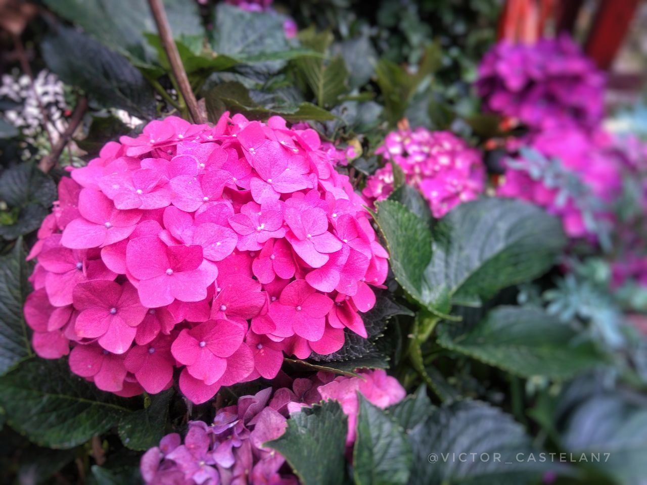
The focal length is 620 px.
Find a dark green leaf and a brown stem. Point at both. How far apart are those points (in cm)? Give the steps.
Dark green leaf: at (523, 343), depth ~ 36.2 cm
Brown stem: at (64, 137), depth ~ 39.3 cm
Difference in the image plane ~ 30.6 cm
Depth difference = 39.3 - 36.2 = 3.1 cm
Distance = sqrt(difference in the image plane**2 + depth difference**2) = sqrt(30.6**2 + 3.1**2) = 30.8 cm
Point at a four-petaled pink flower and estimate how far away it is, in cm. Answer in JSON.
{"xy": [168, 272], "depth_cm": 26.6}
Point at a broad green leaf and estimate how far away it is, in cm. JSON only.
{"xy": [469, 250], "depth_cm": 40.7}
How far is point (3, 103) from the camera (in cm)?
50.0
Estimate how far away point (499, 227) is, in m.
0.421
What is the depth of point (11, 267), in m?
0.340
